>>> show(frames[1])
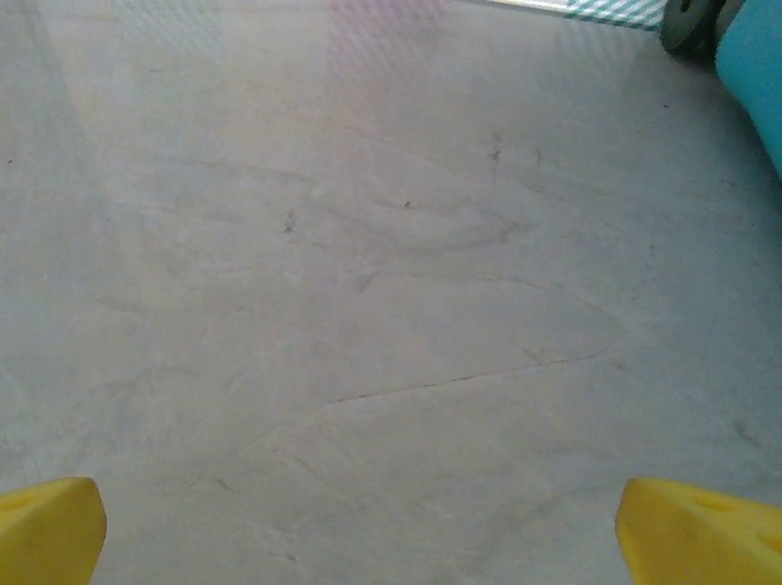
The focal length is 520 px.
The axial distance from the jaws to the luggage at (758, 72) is twenty-one centimetres.
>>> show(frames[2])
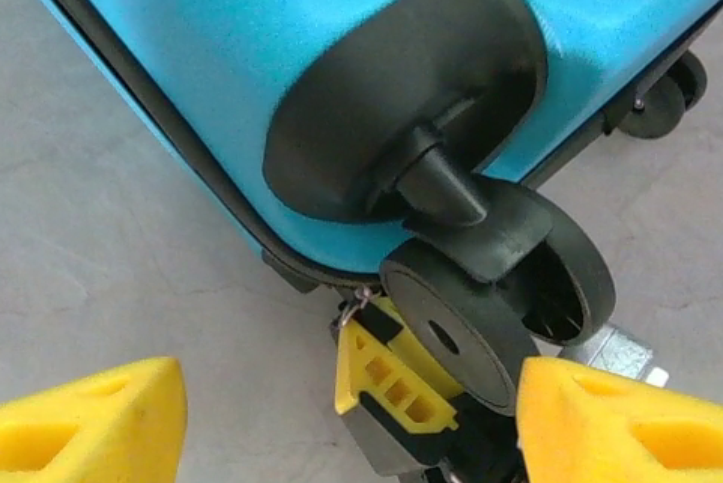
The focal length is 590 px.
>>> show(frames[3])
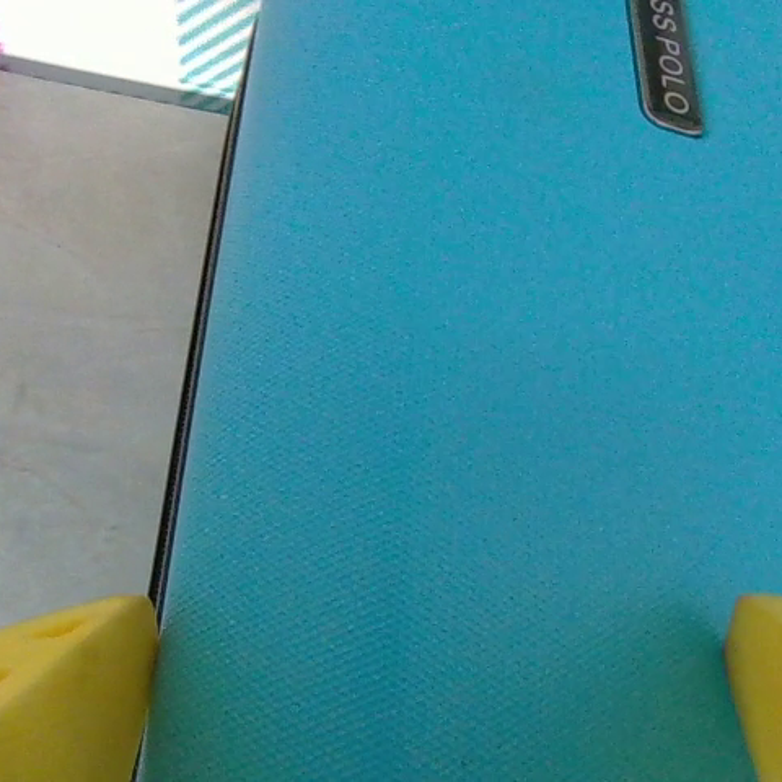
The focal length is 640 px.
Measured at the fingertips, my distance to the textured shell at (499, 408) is four centimetres.
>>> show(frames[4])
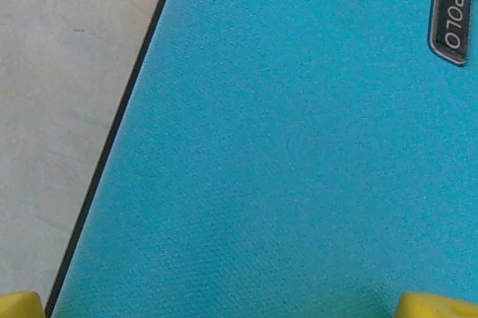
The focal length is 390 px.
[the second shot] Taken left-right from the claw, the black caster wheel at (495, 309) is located four centimetres to the right.
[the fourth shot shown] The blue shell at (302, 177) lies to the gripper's right.
